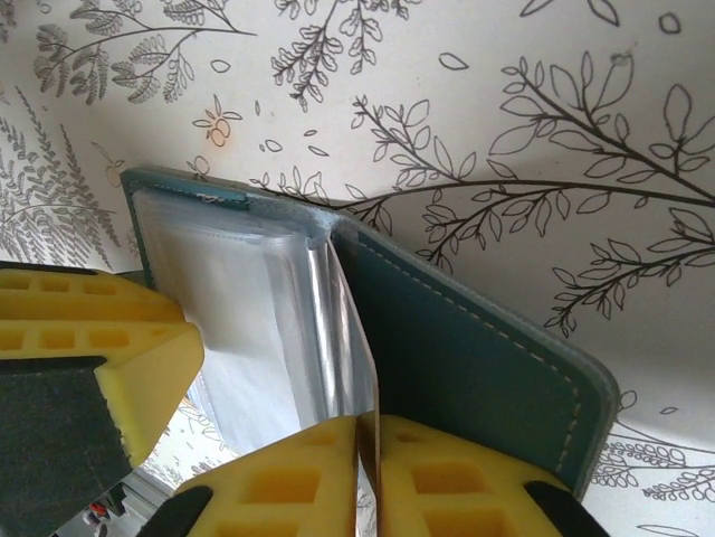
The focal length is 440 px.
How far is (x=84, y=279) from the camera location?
0.146 m

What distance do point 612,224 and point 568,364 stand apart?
0.026 metres

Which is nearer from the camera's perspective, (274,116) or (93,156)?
(274,116)

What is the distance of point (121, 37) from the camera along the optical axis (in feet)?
0.407

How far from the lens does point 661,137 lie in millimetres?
67

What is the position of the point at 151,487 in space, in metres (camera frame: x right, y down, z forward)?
(-0.148, 0.154, 0.305)

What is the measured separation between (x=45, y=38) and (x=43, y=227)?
10.2 centimetres

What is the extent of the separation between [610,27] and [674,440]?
7.7 cm

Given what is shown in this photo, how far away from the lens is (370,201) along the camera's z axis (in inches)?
3.99

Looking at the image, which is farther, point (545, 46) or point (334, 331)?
point (334, 331)

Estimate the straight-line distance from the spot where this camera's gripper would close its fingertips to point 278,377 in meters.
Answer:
0.052

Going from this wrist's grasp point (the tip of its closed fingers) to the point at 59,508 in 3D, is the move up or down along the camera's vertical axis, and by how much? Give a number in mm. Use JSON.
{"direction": "down", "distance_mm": 27}

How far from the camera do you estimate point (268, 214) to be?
0.389 ft

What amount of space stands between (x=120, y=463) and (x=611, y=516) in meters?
0.126

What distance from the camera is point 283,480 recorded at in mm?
71

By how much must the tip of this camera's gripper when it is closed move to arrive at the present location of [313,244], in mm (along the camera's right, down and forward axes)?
(-13, -41, 15)

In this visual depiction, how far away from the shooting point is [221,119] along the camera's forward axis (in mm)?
116

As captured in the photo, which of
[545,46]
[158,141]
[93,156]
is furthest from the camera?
[93,156]

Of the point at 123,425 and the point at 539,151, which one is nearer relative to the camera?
the point at 539,151

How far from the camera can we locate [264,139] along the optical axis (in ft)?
0.364

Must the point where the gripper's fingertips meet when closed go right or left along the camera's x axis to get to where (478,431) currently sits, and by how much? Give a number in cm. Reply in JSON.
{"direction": "right", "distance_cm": 2.2}

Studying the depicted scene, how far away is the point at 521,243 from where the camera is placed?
0.282ft

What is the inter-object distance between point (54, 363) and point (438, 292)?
3.60 inches

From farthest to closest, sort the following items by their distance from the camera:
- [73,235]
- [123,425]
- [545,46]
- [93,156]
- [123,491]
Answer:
[123,491], [73,235], [93,156], [123,425], [545,46]

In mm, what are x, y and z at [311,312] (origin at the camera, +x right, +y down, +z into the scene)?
(-13, 12, 118)

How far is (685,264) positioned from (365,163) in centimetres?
6.3

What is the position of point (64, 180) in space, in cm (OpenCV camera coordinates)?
(-12.4, -3.7, 18.0)
